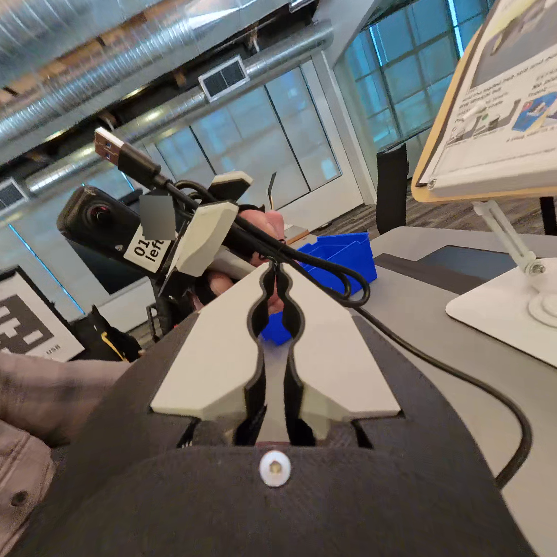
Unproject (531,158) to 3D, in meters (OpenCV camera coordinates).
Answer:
(0.213, -0.099, 0.228)

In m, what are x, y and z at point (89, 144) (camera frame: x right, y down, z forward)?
(-2.839, -1.987, 3.961)

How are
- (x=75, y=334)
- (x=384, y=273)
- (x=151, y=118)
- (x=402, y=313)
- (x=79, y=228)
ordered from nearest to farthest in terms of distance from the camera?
(x=79, y=228)
(x=402, y=313)
(x=384, y=273)
(x=75, y=334)
(x=151, y=118)

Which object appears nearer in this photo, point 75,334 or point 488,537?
point 488,537

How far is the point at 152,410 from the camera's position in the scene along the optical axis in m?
0.06

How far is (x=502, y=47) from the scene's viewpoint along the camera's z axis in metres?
0.30

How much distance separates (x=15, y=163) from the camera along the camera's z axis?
4.00 m

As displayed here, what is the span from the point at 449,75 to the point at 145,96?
5254 millimetres

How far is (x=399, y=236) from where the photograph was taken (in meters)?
0.73

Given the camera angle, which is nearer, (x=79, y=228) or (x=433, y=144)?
(x=79, y=228)

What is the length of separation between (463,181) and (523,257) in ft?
0.51

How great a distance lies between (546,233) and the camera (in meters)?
1.25

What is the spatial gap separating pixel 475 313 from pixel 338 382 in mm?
364

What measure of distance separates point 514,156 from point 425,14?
6.57 metres

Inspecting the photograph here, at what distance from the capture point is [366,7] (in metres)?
3.42

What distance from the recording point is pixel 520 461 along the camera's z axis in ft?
0.62

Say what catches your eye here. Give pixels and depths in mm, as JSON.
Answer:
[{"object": "blue bin", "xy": [343, 255], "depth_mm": 517}, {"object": "white stand", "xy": [503, 235], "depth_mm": 323}]

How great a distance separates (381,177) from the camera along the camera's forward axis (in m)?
1.41
